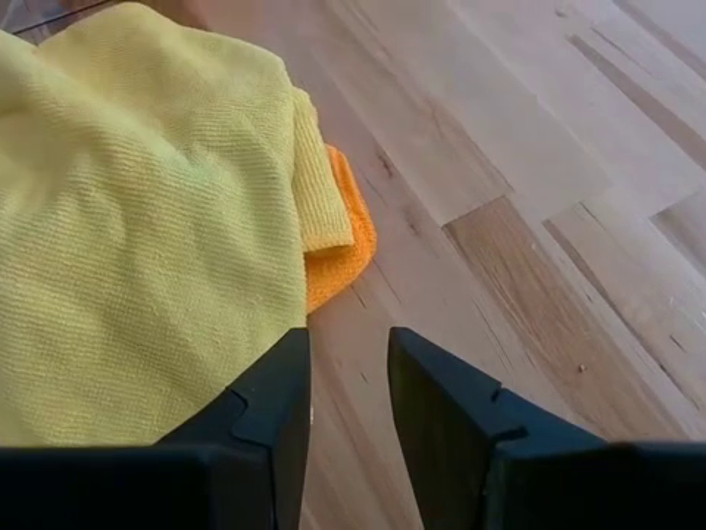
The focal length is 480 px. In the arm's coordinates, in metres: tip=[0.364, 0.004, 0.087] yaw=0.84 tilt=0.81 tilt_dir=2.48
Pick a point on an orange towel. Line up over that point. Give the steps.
Orange towel: at (336, 265)
Going straight down, the gripper lands at: (353, 413)
Offset right in the image ~ -0.006 m
Offset up in the image ~ 0.058 m
Image right, in the arm's axes = (cos(yaw), sin(yaw)) = (cos(0.84), sin(0.84)) = (0.667, 0.745)
Image up, in the arm's axes = (-sin(yaw), cos(yaw)) = (-0.745, 0.667)
Move = offset right * image right + offset up * image up = -0.006 * (0.667, 0.745) + 0.058 * (-0.745, 0.667) = (-0.047, 0.034) m
Goal = tip + move = (0.364, 0.004) + (-0.047, 0.034) = (0.317, 0.038) m
Distance to move = sqrt((-0.047)**2 + 0.034**2) = 0.058 m
Lined up before moving (within 0.02 m)? 0.058 >= 0.02, so no
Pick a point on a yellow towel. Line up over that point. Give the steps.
Yellow towel: at (111, 227)
Going straight down, the gripper lands at: (353, 413)
Offset right in the image ~ -0.087 m
Offset up in the image ~ 0.056 m
Image right, in the arm's axes = (cos(yaw), sin(yaw)) = (cos(0.84), sin(0.84)) = (0.667, 0.745)
Image up, in the arm's axes = (-sin(yaw), cos(yaw)) = (-0.745, 0.667)
Move = offset right * image right + offset up * image up = -0.087 * (0.667, 0.745) + 0.056 * (-0.745, 0.667) = (-0.100, -0.027) m
Goal = tip + move = (0.364, 0.004) + (-0.100, -0.027) = (0.264, -0.023) m
Distance to move = sqrt((-0.100)**2 + (-0.027)**2) = 0.104 m
Lined up before moving (within 0.02 m)? 0.104 >= 0.02, so no
